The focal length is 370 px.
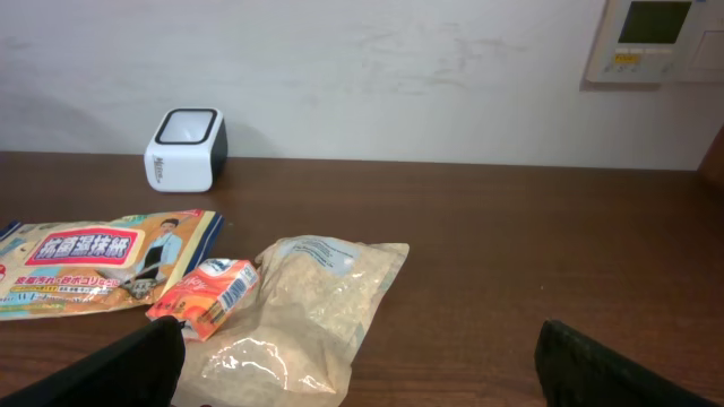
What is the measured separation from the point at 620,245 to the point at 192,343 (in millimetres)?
460

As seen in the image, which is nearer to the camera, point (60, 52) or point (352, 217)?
point (352, 217)

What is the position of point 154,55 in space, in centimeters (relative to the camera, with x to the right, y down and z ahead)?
(-31.5, -22.5, 56.1)

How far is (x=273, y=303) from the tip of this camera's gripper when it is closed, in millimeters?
213

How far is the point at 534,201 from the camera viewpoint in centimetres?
51.7

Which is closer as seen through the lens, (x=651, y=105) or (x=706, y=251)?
(x=706, y=251)

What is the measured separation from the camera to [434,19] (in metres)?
0.525

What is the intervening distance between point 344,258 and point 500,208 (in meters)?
0.264

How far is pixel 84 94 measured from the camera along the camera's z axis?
1.950 ft

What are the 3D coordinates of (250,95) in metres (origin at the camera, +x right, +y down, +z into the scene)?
(-0.174, -0.171, 0.588)

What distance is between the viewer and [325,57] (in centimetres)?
55.6

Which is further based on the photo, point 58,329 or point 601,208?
point 601,208

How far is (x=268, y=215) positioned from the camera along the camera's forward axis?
1.536 feet

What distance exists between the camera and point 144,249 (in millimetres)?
347

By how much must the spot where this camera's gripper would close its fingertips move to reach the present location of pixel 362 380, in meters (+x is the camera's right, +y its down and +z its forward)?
(0.003, 0.096, 0.174)

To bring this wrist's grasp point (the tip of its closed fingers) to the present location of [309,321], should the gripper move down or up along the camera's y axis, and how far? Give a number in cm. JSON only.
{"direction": "down", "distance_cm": 6.1}

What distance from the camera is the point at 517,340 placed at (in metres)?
0.303

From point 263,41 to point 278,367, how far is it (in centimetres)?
47.4

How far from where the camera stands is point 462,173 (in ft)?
1.949

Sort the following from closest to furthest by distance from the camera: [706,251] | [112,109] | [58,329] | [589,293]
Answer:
1. [58,329]
2. [589,293]
3. [706,251]
4. [112,109]

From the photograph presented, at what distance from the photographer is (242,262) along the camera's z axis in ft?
1.030

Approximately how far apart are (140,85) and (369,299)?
52.3 centimetres

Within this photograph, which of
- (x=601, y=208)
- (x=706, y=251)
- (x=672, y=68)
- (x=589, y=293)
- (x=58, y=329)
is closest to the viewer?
(x=58, y=329)

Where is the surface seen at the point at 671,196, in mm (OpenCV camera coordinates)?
(466, -9, 541)

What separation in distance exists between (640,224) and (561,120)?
20.7cm

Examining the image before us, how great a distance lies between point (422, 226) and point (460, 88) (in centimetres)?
25.2

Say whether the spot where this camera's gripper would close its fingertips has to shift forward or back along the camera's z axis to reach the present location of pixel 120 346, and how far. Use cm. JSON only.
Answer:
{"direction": "back", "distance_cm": 2.2}
